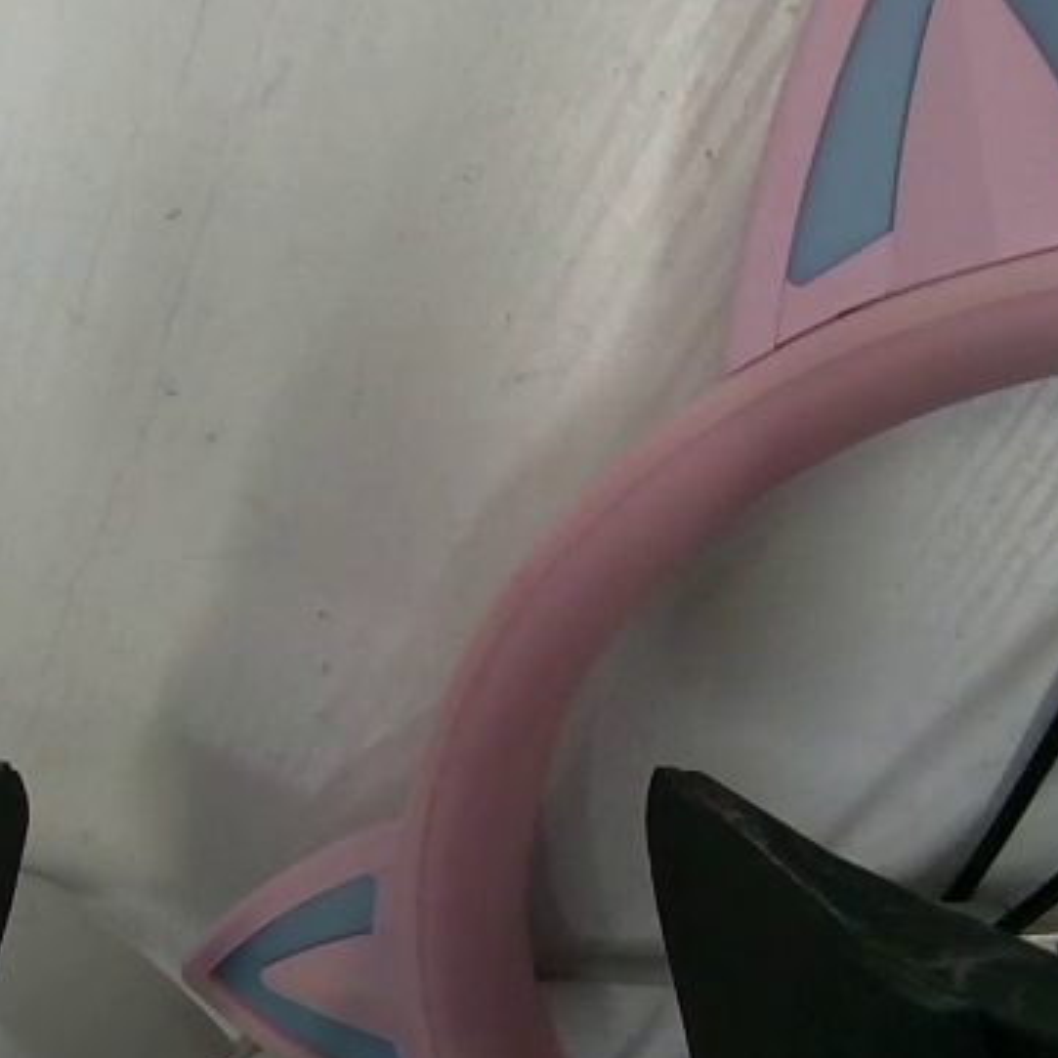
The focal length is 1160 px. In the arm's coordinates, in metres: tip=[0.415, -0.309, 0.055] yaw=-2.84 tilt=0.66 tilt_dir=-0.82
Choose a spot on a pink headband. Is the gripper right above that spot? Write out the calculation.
Pink headband: pixel (1047, 162)
Going straight down, the gripper lands at: (403, 713)
Error right in the image ≈ 0.071 m
Error up in the image ≈ 0.074 m
Image right, in the arm's axes = (cos(yaw), sin(yaw)) = (cos(-2.84), sin(-2.84)) = (-0.955, -0.297)
Image up, in the arm's axes = (-sin(yaw), cos(yaw)) = (0.297, -0.955)
Move = error right · image right + error up · image up = 0.071 · (-0.955, -0.297) + 0.074 · (0.297, -0.955) = (-0.046, -0.092) m
New position = tip + move = (0.415, -0.309) + (-0.046, -0.092) = (0.369, -0.401) m
Length of the move = √((-0.046)² + (-0.092)²) = 0.103 m
Lined up (within 0.02 m)? 0.103 ≥ 0.02, so no
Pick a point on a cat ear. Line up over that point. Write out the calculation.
Cat ear: pixel (989, 104)
Going straight down, the gripper lands at: (403, 713)
Error right in the image ≈ 0.066 m
Error up in the image ≈ 0.079 m
Image right, in the arm's axes = (cos(yaw), sin(yaw)) = (cos(-2.84), sin(-2.84)) = (-0.955, -0.297)
Image up, in the arm's axes = (-sin(yaw), cos(yaw)) = (0.297, -0.955)
Move = error right · image right + error up · image up = 0.066 · (-0.955, -0.297) + 0.079 · (0.297, -0.955) = (-0.040, -0.095) m
New position = tip + move = (0.415, -0.309) + (-0.040, -0.095) = (0.375, -0.404) m
Length of the move = √((-0.040)² + (-0.095)²) = 0.103 m
Lined up before the move (within 0.02 m)? 0.103 ≥ 0.02, so no
